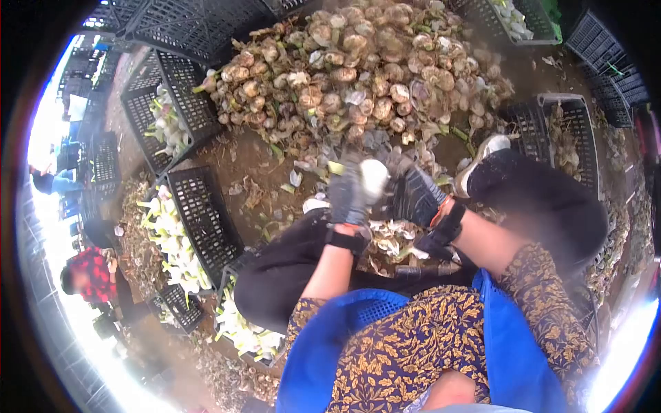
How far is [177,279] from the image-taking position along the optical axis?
610mm

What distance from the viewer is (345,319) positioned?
295mm

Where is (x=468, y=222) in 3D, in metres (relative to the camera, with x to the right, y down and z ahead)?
(0.181, 0.014, 0.277)

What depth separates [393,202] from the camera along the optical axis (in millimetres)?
379

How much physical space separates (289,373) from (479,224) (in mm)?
319

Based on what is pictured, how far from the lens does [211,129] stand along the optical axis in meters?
0.58

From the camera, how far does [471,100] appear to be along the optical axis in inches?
18.49

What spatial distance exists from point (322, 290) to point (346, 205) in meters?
0.13

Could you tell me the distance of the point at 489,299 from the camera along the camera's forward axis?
0.19m

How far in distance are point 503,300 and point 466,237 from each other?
0.374 feet

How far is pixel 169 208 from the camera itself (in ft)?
1.74

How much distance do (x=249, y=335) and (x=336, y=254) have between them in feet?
1.88

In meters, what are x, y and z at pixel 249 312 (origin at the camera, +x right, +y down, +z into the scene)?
(-0.174, 0.180, 0.327)

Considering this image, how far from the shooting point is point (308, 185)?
2.124 ft

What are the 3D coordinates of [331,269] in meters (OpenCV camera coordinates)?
(-0.021, 0.086, 0.313)

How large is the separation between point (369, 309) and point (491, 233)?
230mm

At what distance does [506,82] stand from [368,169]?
0.56 meters

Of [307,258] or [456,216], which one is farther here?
[307,258]

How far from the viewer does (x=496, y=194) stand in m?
0.43
